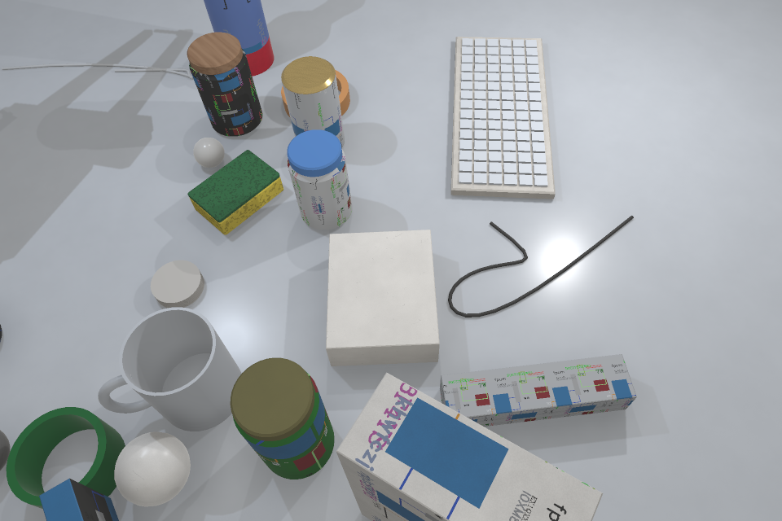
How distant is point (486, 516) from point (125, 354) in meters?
0.370

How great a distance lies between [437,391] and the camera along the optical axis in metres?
0.636

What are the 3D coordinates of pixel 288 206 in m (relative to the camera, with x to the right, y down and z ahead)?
(-0.131, -0.070, 0.775)

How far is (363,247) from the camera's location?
68.0cm

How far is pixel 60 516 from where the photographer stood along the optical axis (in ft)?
1.642

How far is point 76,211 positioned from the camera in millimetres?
782

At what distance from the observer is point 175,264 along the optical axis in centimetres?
71.5

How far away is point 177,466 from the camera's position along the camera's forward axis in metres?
0.554

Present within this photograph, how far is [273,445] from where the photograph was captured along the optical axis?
49.0 cm

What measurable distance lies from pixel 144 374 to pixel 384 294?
0.833 ft

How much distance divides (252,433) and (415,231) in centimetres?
30.3

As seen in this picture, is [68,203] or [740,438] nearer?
[740,438]

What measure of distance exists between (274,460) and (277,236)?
1.000 ft

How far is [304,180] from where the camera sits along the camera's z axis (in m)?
0.670

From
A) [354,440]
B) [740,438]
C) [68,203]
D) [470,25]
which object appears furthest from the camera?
[470,25]

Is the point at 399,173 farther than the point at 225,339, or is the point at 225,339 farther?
the point at 399,173

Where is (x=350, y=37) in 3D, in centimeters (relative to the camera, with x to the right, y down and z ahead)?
(-6.4, -35.3, 95.2)
